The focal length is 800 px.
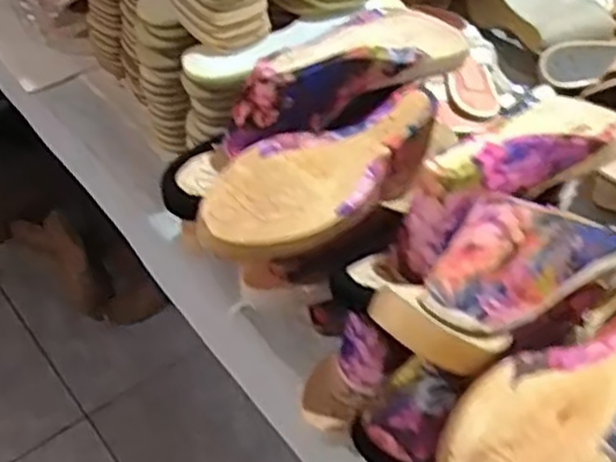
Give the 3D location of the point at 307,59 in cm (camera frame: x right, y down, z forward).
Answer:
(0.0, -14.1, 64.7)

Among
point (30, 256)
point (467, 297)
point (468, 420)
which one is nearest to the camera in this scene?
point (468, 420)

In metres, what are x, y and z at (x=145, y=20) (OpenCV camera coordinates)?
(-0.164, -0.213, 0.798)

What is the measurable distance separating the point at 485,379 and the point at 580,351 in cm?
6.1

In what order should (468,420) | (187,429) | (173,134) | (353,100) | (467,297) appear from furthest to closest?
(187,429), (173,134), (353,100), (467,297), (468,420)

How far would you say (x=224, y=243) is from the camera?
1.756ft

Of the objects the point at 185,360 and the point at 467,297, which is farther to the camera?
the point at 185,360

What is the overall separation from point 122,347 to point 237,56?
3.365 feet

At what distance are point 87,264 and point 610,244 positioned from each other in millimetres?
1308

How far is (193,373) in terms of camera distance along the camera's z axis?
155.1cm

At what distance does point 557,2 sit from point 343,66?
475 mm

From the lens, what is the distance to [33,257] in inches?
70.16

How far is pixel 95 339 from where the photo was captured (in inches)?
65.42

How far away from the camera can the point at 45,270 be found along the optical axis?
176.9cm

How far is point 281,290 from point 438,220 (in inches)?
5.93

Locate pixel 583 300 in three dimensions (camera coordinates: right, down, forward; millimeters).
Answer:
(202, 50, 585)

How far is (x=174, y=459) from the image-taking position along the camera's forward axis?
149.7 cm

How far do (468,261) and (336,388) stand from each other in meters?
0.21

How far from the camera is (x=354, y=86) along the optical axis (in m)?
0.67

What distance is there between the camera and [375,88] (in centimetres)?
67.2

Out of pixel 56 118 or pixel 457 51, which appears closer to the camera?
pixel 457 51

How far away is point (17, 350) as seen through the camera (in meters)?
1.68

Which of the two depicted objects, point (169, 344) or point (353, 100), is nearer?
point (353, 100)
